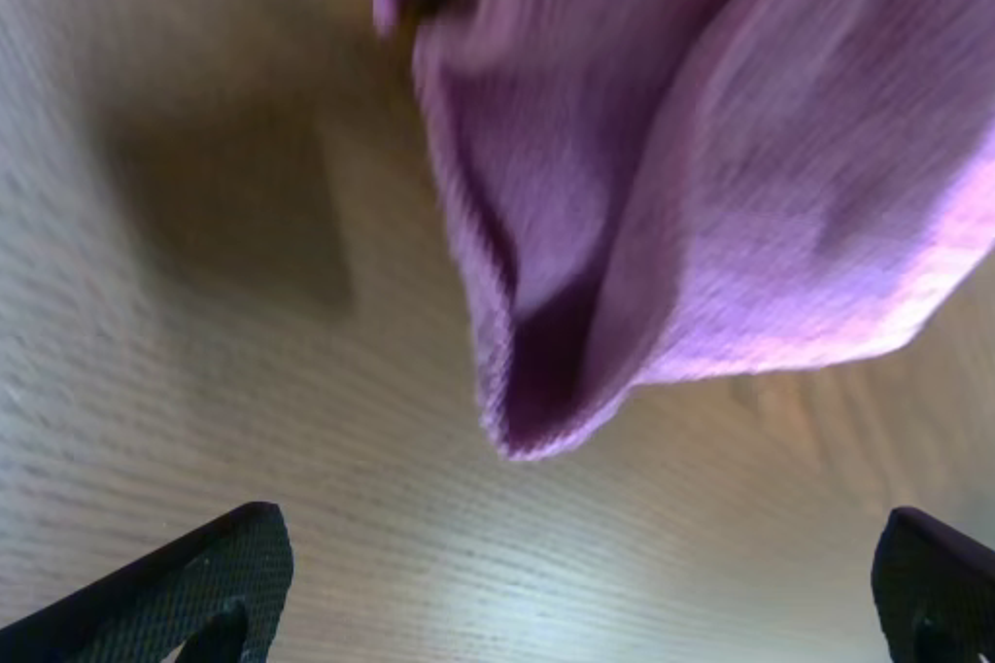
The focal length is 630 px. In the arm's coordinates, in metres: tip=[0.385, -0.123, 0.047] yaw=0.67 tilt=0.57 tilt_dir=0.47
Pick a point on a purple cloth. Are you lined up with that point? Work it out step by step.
Purple cloth: at (751, 140)
Going straight down, the gripper lands at: (505, 449)
Offset right in the image ≈ 0.050 m
Offset up in the image ≈ 0.047 m
Image right, in the arm's axes = (cos(yaw), sin(yaw)) = (cos(0.67), sin(0.67)) = (0.784, 0.621)
Image up, in the arm's axes = (-sin(yaw), cos(yaw)) = (-0.621, 0.784)
Move = offset right · image right + offset up · image up = 0.050 · (0.784, 0.621) + 0.047 · (-0.621, 0.784) = (0.010, 0.068) m
Target = tip + move = (0.385, -0.123) + (0.010, 0.068) = (0.395, -0.055) m
Length of the move = √(0.010² + 0.068²) = 0.069 m
Lined up (within 0.02 m)? 0.069 ≥ 0.02, so no
